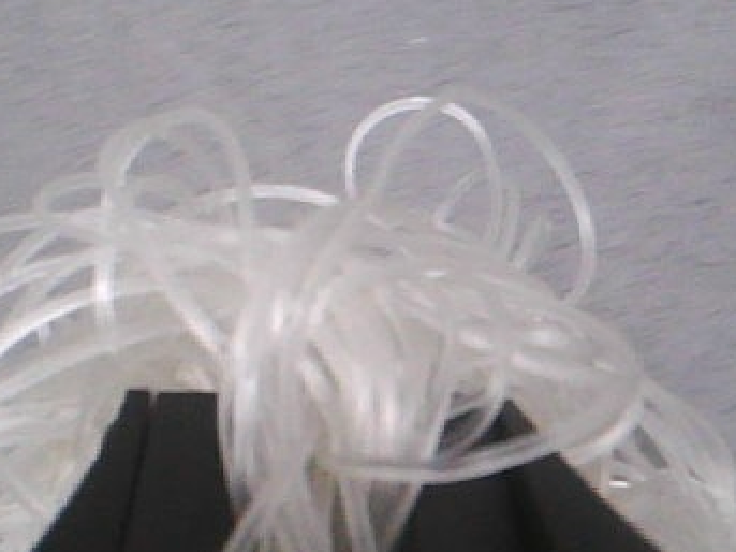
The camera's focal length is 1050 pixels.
Input: From where this photo was taken, how far away is the spot at x=151, y=486? A rough figure will do.
Output: Its depth is about 0.09 m.
Input: Find the depth of the spot at x=385, y=527. A rough figure will do.
Output: Maybe 0.10 m.
Input: Could you estimate how much farther the spot at x=713, y=218 is from the camera than the spot at x=415, y=538? A rough figure will do.
Output: by 0.32 m
Input: hey which is further back, the spot at x=445, y=331 or the spot at x=692, y=102
Output: The farther one is the spot at x=692, y=102.
Input: How far does the camera sit from the spot at x=376, y=488? A rough figure will do.
Output: I'd estimate 0.10 m.
Input: what is distance between the spot at x=445, y=331 and the spot at x=151, y=486
A rough figure will do.
Output: ~0.04 m
